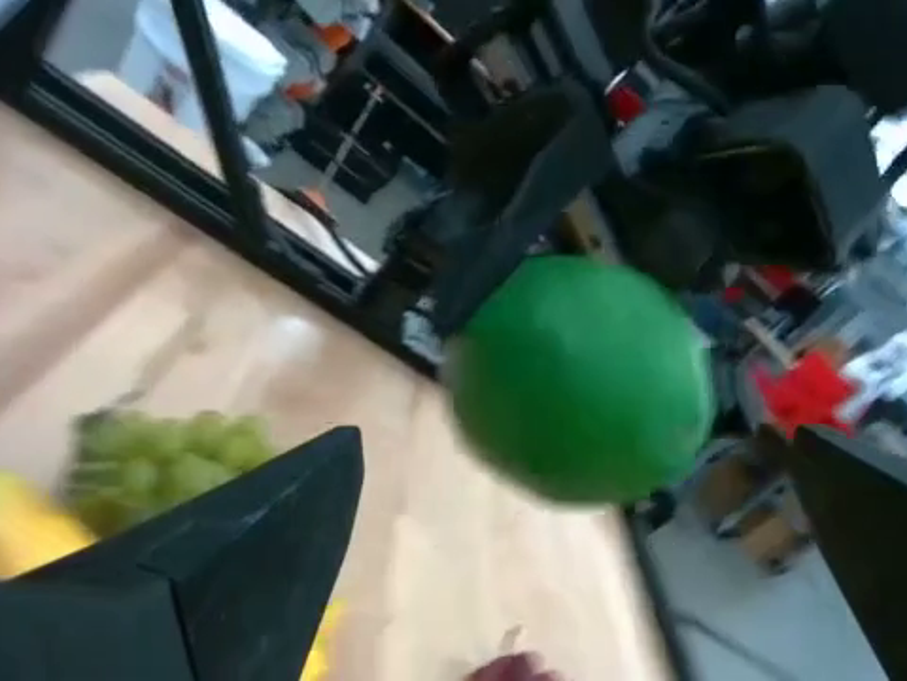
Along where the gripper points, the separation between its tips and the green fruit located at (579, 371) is 4 centimeters.
